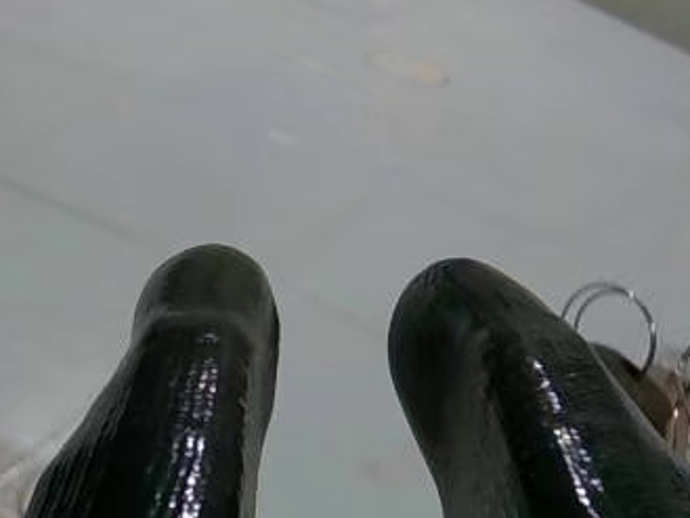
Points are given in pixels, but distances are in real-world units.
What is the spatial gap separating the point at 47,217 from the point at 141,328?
0.591 ft

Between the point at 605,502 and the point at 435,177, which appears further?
the point at 435,177

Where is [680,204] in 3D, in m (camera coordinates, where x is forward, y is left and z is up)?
(0.412, -0.158, 0.026)

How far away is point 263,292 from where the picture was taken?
95 millimetres

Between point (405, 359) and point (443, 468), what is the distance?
15 mm

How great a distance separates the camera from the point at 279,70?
1.406 ft

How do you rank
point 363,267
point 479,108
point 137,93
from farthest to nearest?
point 479,108, point 137,93, point 363,267

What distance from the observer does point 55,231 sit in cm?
24.4

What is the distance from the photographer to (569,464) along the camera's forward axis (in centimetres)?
6.6

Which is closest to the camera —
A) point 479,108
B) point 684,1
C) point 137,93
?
point 137,93

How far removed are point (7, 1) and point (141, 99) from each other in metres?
0.12

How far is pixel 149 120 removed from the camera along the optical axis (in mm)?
330

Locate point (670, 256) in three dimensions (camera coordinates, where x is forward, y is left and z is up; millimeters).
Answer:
(352, -131, 1)

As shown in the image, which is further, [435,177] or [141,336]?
[435,177]

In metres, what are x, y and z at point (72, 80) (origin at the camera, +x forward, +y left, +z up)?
(0.344, 0.115, 0.075)

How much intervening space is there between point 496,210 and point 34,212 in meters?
0.18

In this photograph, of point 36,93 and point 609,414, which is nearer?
point 609,414

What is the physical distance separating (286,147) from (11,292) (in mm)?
154

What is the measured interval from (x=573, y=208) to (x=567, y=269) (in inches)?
2.49

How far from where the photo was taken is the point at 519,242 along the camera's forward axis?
1.063ft

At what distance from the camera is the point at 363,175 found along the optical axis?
0.34m

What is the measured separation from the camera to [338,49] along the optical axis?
1.619ft

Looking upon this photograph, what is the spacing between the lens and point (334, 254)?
27.7 cm
